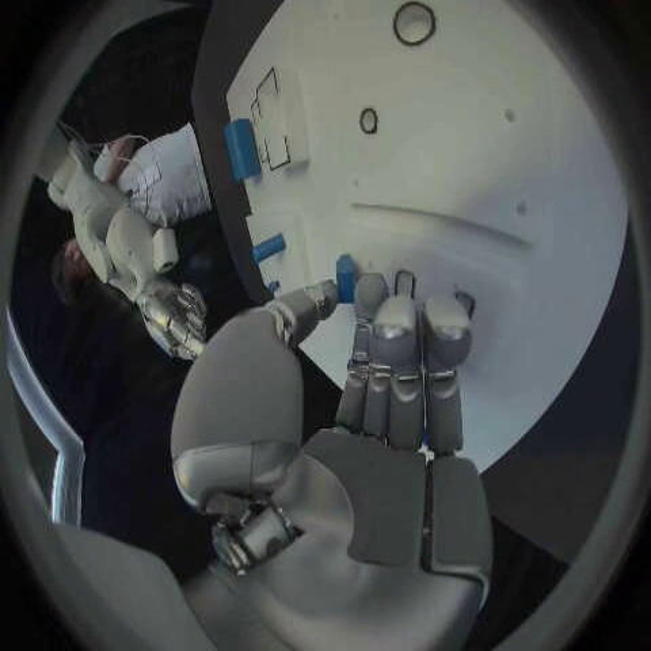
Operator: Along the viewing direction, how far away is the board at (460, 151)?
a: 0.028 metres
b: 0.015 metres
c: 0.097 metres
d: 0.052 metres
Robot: d: 0.052 metres
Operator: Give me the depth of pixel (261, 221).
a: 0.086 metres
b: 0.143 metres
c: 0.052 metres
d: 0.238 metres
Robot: d: 0.238 metres
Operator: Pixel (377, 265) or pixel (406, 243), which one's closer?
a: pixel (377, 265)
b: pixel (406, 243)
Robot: b: pixel (406, 243)
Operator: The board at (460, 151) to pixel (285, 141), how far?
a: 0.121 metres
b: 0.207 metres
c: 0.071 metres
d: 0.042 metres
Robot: a: 0.121 metres
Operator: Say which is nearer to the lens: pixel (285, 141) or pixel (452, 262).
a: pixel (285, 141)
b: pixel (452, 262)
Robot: b: pixel (452, 262)
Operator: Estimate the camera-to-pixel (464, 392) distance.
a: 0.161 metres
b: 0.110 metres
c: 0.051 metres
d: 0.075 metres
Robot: b: 0.110 metres
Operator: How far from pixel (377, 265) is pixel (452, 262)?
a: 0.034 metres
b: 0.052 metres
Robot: b: 0.052 metres
